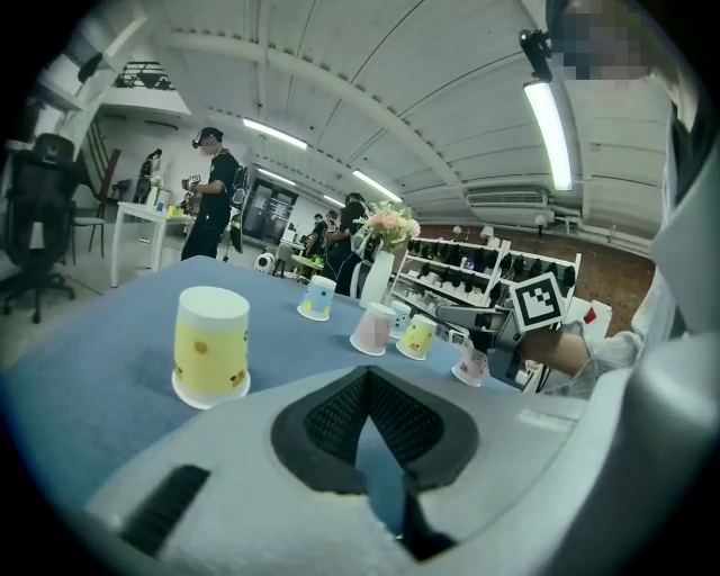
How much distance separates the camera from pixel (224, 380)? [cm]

9.7

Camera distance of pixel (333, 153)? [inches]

122.6

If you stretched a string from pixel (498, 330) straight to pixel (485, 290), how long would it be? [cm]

249.6

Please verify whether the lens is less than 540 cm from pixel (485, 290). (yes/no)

yes

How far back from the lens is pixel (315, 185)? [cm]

489.1

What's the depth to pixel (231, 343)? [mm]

100

